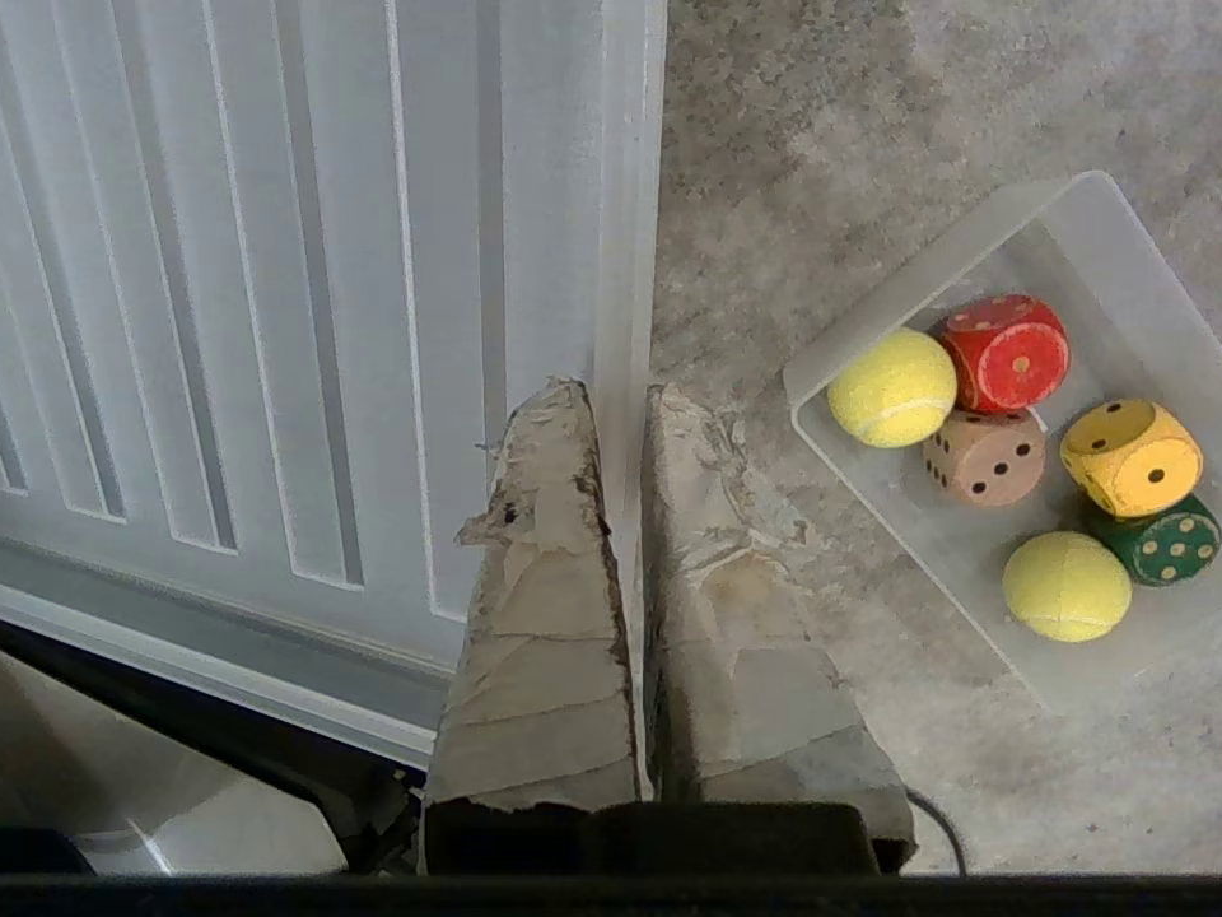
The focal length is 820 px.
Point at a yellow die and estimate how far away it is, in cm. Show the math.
Location: (1132, 457)
Edges: (1094, 407), (1170, 507)
Size in pixels = sqrt((1170 - 1094)^2 + (507 - 407)^2) = 126 px
Physical size ≈ 6.6 cm
Distance = focal length * physical size / size in pixels = 820 * 6.6 / 126 = 43.0 cm
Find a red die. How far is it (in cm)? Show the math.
Location: (1004, 353)
Edges: (991, 297), (1025, 411)
Size in pixels = sqrt((1025 - 991)^2 + (411 - 297)^2) = 119 px
Physical size ≈ 6.3 cm
Distance = focal length * physical size / size in pixels = 820 * 6.3 / 119 = 43.4 cm
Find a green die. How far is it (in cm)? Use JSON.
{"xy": [1166, 541], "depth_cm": 44.9}
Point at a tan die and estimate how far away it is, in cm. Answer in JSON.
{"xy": [987, 457], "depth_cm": 43.6}
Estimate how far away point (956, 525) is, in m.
0.506
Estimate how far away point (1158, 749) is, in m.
0.568
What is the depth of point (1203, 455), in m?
0.459
